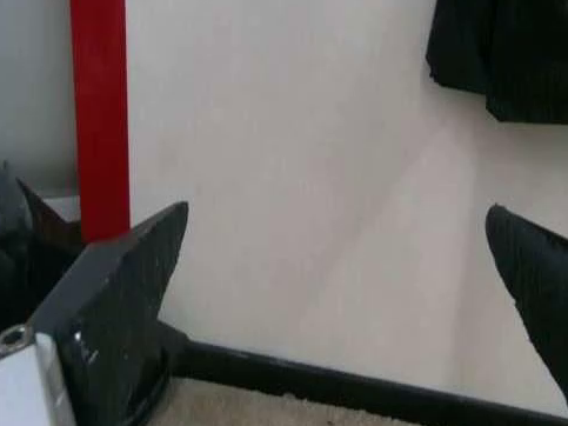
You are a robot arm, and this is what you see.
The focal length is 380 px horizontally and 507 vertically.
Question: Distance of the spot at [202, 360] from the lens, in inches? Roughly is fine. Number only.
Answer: 25

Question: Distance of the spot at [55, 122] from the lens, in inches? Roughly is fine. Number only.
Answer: 31

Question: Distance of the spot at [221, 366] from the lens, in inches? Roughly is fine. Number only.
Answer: 25

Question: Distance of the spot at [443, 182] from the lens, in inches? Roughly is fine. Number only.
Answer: 20

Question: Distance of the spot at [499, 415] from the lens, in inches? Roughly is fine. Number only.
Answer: 23

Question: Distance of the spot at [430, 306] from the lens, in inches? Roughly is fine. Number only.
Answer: 22

